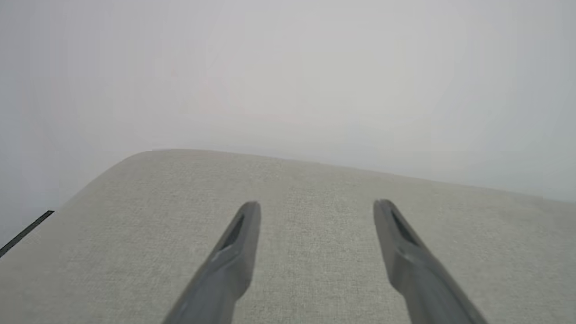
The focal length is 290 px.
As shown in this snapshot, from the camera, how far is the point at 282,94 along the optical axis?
1.830ft

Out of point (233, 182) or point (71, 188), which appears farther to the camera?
point (71, 188)

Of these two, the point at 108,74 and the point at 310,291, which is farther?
the point at 108,74

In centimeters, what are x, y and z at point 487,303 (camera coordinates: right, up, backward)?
(17.8, -12.7, -23.1)

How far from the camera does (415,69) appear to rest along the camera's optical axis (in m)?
0.519

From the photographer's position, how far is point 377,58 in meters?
0.514

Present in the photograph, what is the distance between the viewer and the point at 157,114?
23.15 inches

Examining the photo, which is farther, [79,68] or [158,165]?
[79,68]

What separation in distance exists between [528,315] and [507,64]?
482 mm

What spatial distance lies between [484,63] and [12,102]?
3.026 feet

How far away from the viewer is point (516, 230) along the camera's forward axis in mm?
324

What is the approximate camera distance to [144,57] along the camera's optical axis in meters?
0.536

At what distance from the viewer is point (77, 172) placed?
25.92 inches

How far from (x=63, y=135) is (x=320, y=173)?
0.548 m

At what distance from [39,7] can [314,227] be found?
58.9 centimetres

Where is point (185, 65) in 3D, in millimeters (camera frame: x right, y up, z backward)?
(-187, 177, -540)

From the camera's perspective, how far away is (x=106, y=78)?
55.6 cm

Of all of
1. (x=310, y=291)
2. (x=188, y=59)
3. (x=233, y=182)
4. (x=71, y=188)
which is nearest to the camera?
(x=310, y=291)

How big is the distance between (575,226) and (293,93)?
49.4 centimetres

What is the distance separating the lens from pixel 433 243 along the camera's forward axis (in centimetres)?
29.7

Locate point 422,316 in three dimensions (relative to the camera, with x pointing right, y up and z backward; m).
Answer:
(0.031, -0.036, -0.062)

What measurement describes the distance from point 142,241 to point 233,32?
37.8cm

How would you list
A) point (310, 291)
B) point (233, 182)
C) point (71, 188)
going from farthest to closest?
point (71, 188) > point (233, 182) > point (310, 291)
